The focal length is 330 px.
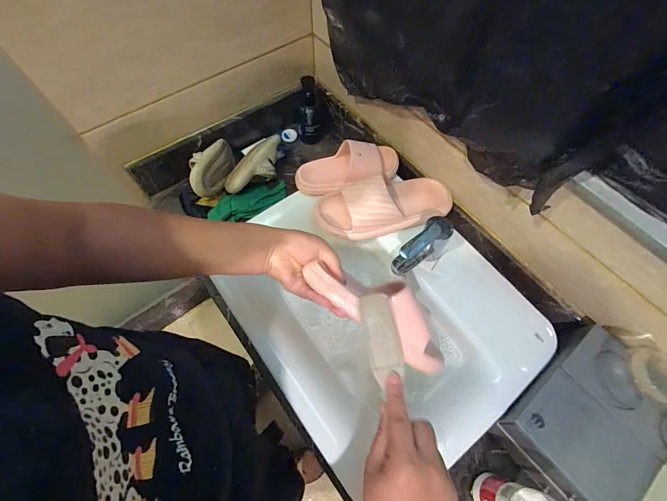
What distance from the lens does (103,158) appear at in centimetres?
68.3

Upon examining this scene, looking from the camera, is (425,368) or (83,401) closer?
(83,401)

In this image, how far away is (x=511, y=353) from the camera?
0.563 metres

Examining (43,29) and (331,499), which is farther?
(331,499)

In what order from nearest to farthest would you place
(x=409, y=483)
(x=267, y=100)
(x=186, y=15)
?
(x=409, y=483)
(x=186, y=15)
(x=267, y=100)

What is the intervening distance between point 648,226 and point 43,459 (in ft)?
1.987

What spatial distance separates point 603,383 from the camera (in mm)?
507

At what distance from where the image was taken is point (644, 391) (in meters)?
0.453

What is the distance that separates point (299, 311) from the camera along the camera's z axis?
64.0cm

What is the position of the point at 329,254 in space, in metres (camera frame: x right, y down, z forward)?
(-0.006, 0.005, 0.451)

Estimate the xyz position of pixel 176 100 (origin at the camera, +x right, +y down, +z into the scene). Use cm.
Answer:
(-33.2, -31.7, 69.9)

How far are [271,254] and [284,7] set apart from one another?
0.584m

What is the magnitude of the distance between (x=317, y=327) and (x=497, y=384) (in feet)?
1.055

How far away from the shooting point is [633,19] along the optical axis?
0.301 meters

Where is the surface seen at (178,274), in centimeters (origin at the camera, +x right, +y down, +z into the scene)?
(-18.8, 2.9, 40.0)

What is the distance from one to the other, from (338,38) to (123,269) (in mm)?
554

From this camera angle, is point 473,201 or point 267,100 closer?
point 473,201

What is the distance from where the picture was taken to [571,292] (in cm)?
58.3

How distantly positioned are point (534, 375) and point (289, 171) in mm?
705

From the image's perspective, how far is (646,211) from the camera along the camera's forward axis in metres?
0.395

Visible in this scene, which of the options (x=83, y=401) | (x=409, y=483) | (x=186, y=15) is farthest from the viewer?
(x=186, y=15)

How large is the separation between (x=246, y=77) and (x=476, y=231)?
24.22 inches

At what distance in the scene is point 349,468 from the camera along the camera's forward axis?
48.7 centimetres
